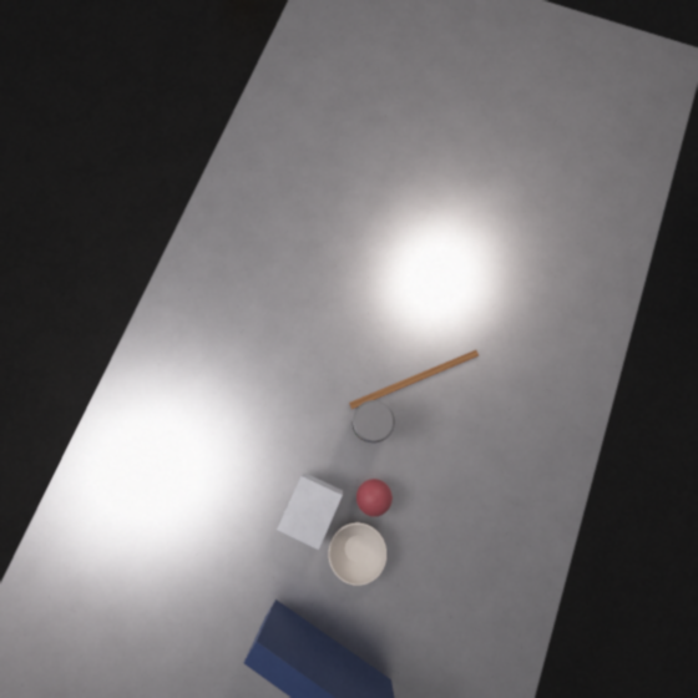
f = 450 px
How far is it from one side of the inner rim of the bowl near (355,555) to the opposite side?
0.10 m.
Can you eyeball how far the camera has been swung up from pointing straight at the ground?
11°.
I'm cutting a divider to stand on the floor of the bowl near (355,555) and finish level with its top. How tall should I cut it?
0.04 m.
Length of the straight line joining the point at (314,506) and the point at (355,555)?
0.14 m.
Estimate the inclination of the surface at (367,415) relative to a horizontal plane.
0°.
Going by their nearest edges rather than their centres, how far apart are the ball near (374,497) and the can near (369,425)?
0.07 m.
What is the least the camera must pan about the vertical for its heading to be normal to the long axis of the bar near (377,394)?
23°.
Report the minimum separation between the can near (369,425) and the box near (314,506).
0.10 m.
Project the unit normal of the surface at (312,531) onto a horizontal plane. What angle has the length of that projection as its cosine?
90°.
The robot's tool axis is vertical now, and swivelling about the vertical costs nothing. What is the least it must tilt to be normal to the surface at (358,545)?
0°.
